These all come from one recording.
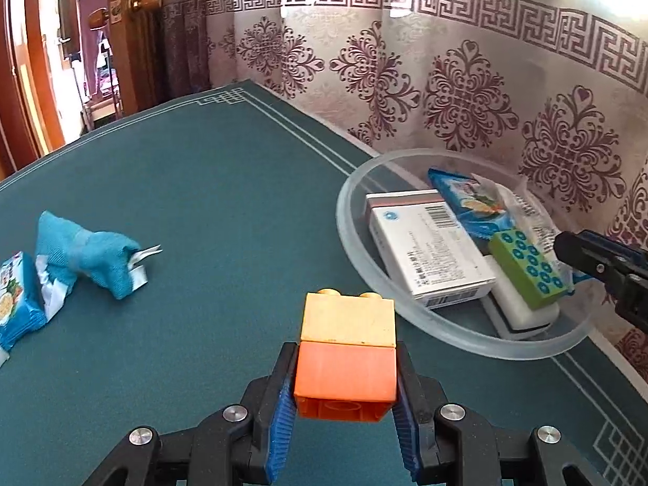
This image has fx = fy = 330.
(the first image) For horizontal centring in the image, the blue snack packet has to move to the left.
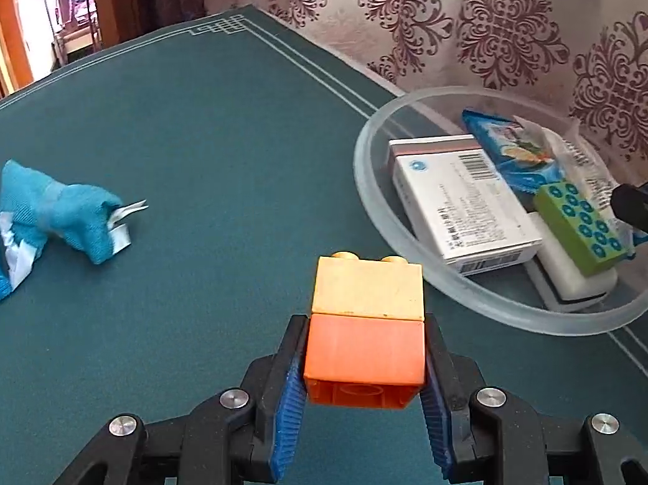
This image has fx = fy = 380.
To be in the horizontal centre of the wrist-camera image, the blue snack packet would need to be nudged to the left.
